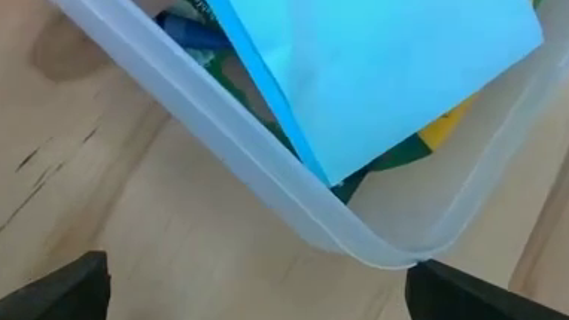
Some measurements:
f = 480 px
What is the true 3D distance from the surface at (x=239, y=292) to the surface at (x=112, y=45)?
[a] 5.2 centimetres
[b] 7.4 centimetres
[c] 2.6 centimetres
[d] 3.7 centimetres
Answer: b
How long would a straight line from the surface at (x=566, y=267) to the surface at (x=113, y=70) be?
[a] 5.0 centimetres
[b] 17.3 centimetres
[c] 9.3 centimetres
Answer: b
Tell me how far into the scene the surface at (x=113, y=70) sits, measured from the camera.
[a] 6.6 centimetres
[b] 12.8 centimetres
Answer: b
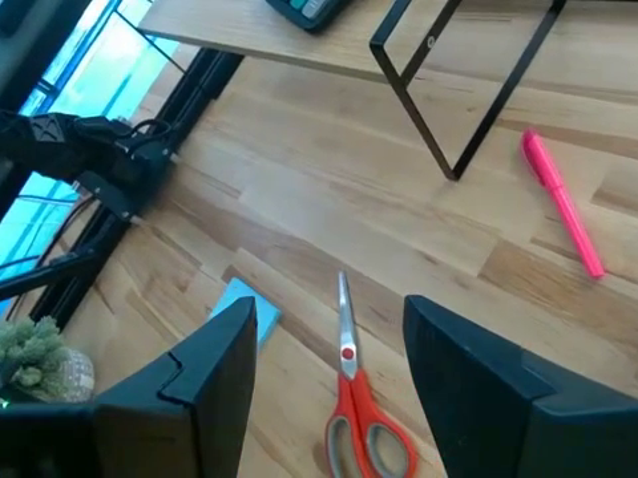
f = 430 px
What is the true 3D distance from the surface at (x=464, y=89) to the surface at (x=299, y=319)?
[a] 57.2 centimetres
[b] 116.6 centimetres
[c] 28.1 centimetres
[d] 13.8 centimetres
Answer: c
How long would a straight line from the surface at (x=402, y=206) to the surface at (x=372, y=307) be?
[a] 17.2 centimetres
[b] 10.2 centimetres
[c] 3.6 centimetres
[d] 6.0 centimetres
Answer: b
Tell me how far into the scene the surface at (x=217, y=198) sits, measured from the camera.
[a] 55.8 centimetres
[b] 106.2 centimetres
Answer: a
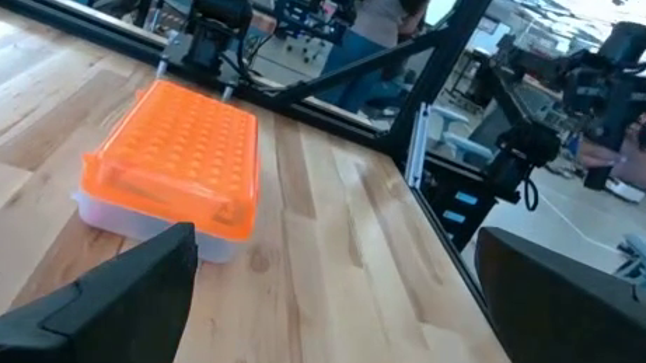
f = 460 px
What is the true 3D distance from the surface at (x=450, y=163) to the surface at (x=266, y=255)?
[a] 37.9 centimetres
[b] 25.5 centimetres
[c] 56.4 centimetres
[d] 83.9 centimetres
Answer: c
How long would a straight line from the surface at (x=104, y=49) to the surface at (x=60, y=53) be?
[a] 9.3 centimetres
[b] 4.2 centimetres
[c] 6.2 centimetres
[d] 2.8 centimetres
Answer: a
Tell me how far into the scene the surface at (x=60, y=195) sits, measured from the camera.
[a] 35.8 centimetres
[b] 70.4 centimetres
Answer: a
